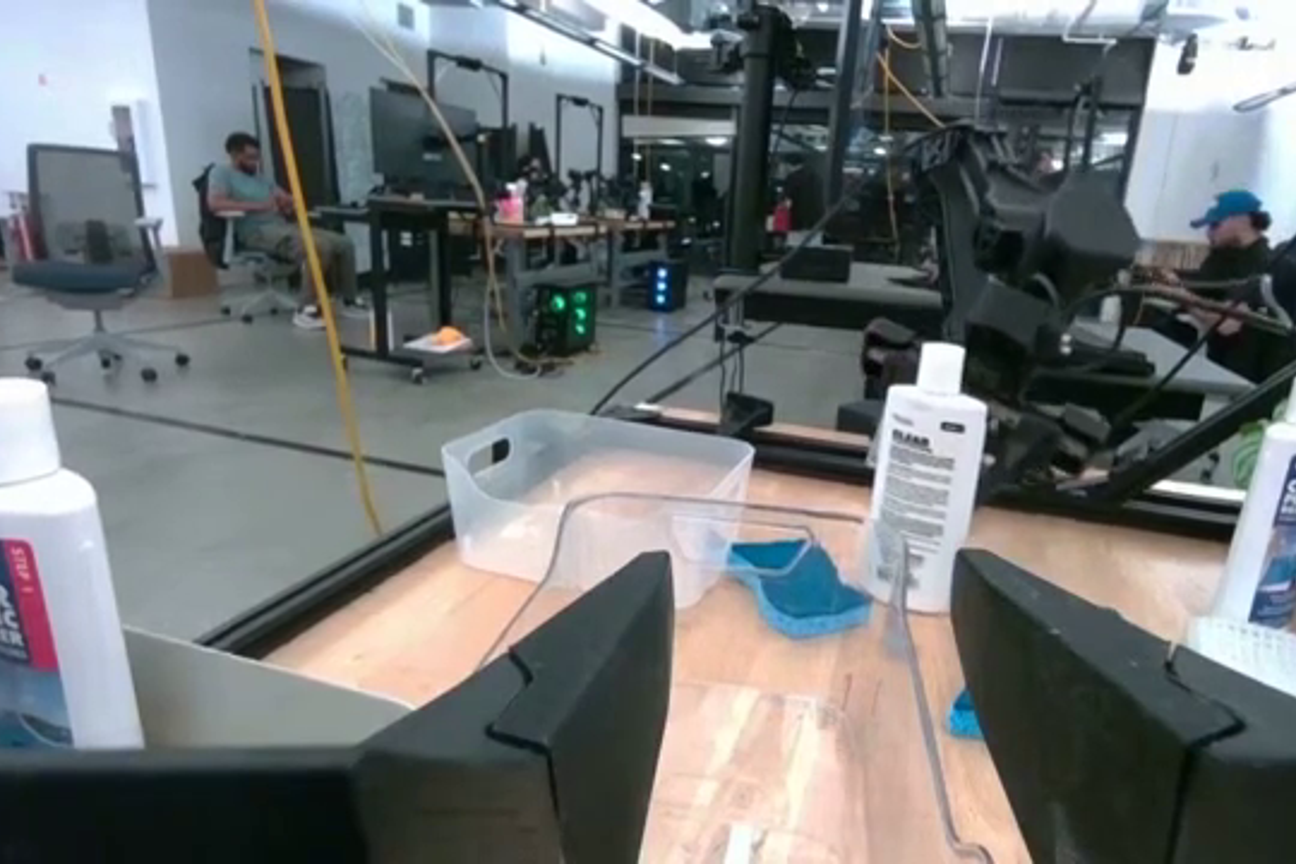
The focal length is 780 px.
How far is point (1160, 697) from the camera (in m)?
0.064
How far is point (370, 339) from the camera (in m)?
4.541
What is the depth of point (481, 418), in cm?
363.2
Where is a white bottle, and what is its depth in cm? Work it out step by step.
Pixel: (934, 418)
Edge pixels: (912, 610), (942, 343)
Span in pixels = sqrt((942 - 912)^2 + (610 - 343)^2) = 269 px
Real span ≈ 17.9 cm
Depth = focal length * real span / span in pixels = 780 * 17.9 / 269 = 51.9 cm
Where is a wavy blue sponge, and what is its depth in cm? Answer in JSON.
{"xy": [812, 608], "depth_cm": 50.2}
